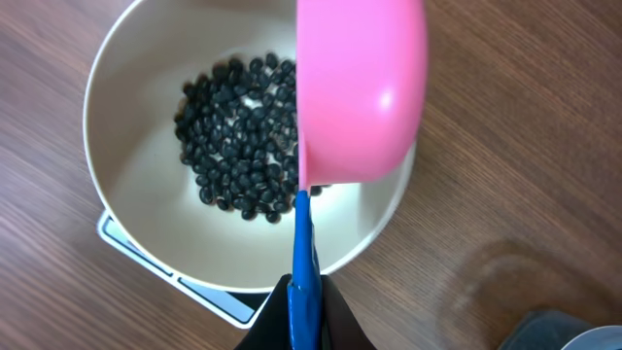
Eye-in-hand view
<question>Depth ordering question: the spot at pixel (470, 67) in front of the spot at pixel (211, 88) relative to the camera? Return a boolean.</question>
<answer>false</answer>
<question>What is the distance between the camera and the spot at pixel (556, 45)? I need it in m.</question>
<answer>0.253 meters</answer>
<question>I want to know how far the spot at pixel (390, 236) is from the camera. I need it in m.</question>
<answer>0.269 meters</answer>
<question>distance from camera to the spot at pixel (576, 235)? I need it in m.</question>
<answer>0.267 meters</answer>
<question>What is the distance between the camera and the spot at pixel (411, 203)? I need it in m.</question>
<answer>0.266 meters</answer>
<question>Camera distance of the spot at pixel (456, 49)? I need it in m.</question>
<answer>0.255 meters</answer>
<question>What is the true 3D distance from the spot at pixel (576, 235) to the spot at pixel (556, 45)? I need it in m.</question>
<answer>0.161 meters</answer>
